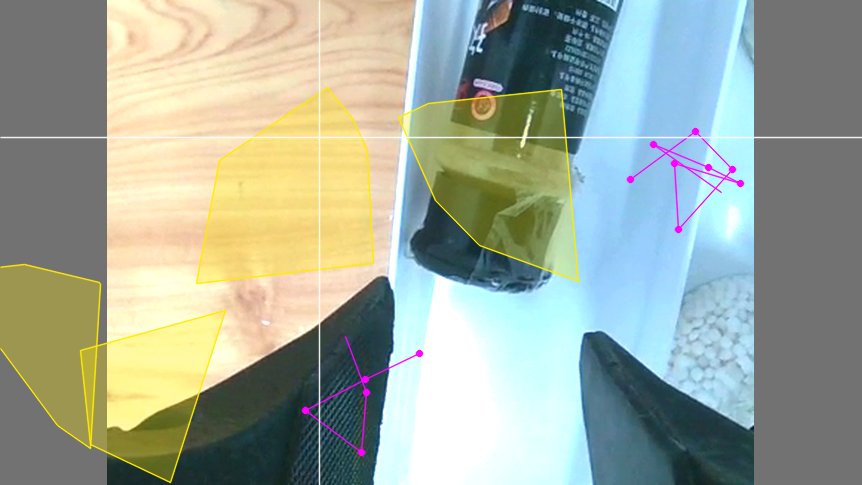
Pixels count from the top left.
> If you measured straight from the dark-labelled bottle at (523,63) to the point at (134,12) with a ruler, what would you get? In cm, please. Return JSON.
{"estimate_cm": 13.7}
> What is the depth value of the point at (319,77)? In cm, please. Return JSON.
{"estimate_cm": 21.2}
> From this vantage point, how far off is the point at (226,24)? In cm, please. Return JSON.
{"estimate_cm": 21.5}
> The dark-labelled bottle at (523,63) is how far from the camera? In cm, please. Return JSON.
{"estimate_cm": 16.0}
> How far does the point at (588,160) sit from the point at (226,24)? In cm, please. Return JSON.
{"estimate_cm": 12.5}
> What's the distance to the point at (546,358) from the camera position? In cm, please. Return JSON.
{"estimate_cm": 21.3}
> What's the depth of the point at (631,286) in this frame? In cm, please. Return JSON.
{"estimate_cm": 20.3}
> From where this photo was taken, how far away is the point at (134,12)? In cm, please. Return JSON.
{"estimate_cm": 22.0}
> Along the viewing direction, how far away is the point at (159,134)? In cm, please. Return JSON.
{"estimate_cm": 22.6}
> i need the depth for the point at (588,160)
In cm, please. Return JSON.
{"estimate_cm": 19.9}
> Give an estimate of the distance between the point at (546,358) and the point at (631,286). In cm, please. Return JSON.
{"estimate_cm": 3.7}
